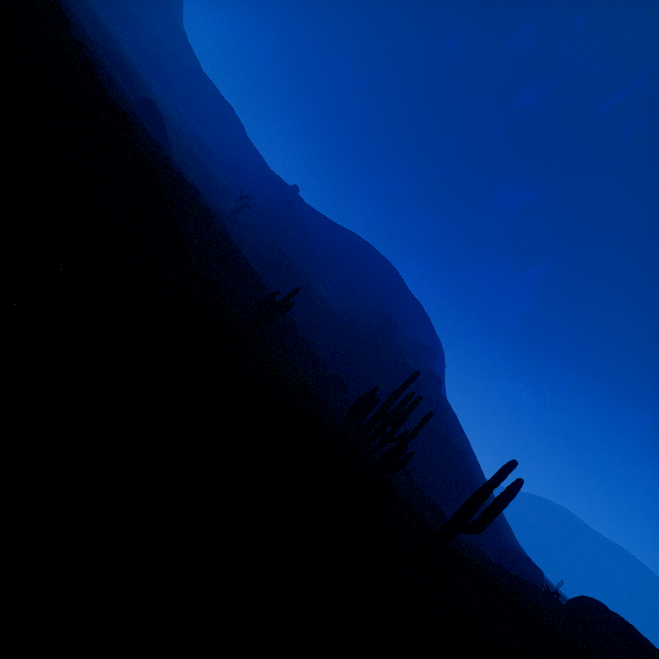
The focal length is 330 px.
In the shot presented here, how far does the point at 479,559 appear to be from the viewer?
20234 millimetres

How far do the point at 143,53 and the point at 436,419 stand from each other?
335 ft

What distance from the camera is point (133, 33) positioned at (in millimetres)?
74625

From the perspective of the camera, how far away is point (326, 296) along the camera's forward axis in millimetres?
66750

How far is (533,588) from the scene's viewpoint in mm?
19250

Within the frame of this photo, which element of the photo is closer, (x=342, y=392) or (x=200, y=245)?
(x=200, y=245)

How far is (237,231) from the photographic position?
59.5m

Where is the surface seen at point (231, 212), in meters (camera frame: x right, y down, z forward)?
(-17.06, -20.27, 57.16)

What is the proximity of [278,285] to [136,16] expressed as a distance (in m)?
78.9

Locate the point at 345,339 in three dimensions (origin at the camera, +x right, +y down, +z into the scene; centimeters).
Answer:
(270, 166, 5575)

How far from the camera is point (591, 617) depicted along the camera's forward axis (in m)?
15.0

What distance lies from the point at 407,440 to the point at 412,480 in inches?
652

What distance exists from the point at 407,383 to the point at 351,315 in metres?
46.6

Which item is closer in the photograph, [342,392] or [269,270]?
[342,392]

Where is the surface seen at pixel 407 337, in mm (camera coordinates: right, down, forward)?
(17975, 1786, 76188)

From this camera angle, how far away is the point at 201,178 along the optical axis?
6147cm

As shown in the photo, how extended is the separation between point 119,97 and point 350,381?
39446 millimetres

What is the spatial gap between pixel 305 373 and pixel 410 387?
31.0 metres

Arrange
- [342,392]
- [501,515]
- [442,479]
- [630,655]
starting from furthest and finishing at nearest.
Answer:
1. [501,515]
2. [442,479]
3. [342,392]
4. [630,655]

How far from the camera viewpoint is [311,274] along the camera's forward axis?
68.4m

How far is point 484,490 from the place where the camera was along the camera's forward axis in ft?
29.5

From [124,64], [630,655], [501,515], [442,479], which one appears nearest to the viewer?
[630,655]

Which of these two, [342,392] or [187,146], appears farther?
[187,146]
